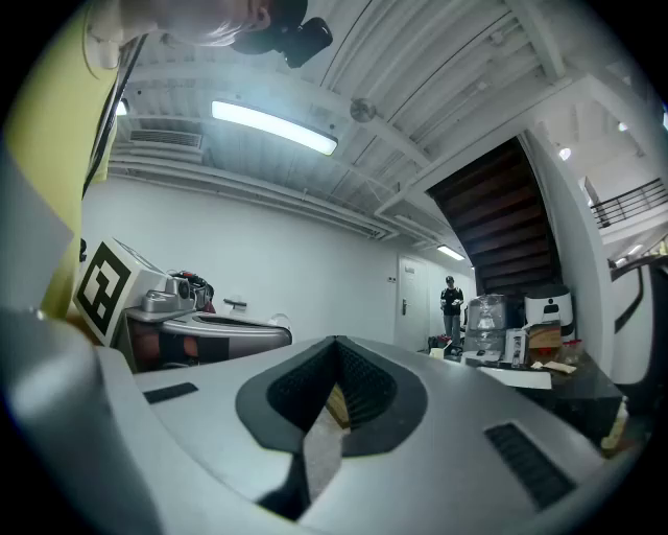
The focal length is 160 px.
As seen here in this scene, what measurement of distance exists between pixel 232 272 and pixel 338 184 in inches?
77.49

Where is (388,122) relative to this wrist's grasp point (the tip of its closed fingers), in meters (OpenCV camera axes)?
(0.541, -1.488, 1.144)

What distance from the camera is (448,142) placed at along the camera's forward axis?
1221 millimetres

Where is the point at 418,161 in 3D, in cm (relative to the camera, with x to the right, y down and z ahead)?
(91.8, -114.6, 147.9)

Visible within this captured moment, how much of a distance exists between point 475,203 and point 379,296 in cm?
218.8

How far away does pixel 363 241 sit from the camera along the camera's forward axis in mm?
3077

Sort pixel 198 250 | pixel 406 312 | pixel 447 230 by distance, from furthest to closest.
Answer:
pixel 406 312 > pixel 447 230 > pixel 198 250

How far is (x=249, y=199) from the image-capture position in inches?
80.50

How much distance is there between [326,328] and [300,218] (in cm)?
185.7

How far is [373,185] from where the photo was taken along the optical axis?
2.123 m

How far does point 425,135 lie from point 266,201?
2.255m

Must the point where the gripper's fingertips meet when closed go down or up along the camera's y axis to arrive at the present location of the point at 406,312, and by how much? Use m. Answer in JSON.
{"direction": "down", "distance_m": 1.015}

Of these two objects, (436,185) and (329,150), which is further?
(436,185)

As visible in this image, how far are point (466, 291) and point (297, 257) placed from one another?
572.9 centimetres

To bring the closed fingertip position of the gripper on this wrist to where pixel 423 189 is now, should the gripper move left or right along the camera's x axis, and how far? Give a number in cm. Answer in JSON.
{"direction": "right", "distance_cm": 111.3}

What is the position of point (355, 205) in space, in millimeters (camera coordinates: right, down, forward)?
(322, -986, 2585)

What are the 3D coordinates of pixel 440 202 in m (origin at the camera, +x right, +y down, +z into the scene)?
(1.505, -0.878, 1.946)

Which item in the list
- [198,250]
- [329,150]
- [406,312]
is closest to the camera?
[329,150]

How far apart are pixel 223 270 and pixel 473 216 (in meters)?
3.532

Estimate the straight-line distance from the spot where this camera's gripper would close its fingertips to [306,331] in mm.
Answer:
2352

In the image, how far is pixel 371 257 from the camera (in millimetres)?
3058

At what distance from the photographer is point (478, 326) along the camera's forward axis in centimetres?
150.2

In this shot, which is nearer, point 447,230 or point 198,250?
point 198,250

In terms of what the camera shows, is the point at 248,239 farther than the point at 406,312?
No

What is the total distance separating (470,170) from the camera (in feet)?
4.549

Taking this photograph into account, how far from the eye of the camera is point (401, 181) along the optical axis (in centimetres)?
199.2

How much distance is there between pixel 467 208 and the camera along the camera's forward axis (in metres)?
1.740
